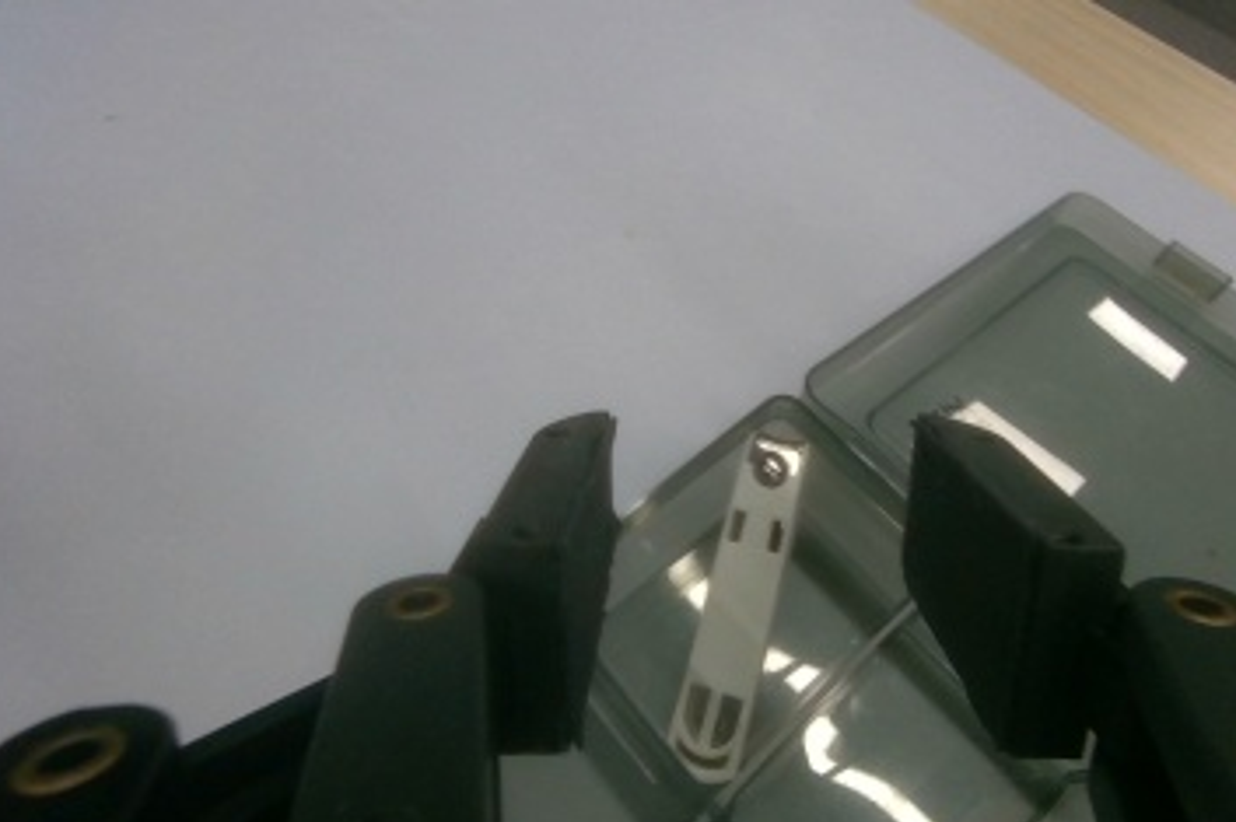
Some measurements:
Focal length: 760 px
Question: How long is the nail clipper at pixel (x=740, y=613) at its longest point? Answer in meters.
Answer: about 0.072 meters

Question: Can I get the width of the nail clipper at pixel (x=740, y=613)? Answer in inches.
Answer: about 0.6 inches

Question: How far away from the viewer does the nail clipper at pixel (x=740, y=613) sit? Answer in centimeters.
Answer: about 15.6 centimeters

